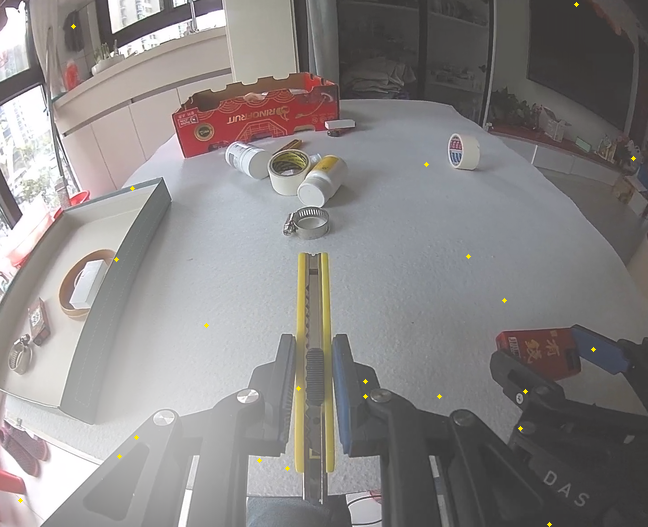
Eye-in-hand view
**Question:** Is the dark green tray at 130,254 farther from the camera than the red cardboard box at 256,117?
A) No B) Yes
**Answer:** A) No

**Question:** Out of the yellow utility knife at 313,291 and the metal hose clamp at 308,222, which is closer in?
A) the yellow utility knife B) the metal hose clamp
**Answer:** A) the yellow utility knife

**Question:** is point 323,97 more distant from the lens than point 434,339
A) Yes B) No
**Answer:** A) Yes

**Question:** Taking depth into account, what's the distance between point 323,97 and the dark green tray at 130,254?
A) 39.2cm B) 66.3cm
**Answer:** A) 39.2cm

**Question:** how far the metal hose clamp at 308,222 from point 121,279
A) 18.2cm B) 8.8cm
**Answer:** A) 18.2cm

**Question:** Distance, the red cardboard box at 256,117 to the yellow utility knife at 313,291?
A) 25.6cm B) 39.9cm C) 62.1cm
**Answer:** B) 39.9cm

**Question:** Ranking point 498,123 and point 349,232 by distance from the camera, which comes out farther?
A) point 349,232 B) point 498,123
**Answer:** B) point 498,123

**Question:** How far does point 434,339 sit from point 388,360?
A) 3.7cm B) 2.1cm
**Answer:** A) 3.7cm

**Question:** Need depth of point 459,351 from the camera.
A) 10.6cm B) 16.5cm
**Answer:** B) 16.5cm

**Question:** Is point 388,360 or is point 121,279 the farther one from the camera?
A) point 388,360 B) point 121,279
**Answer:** B) point 121,279

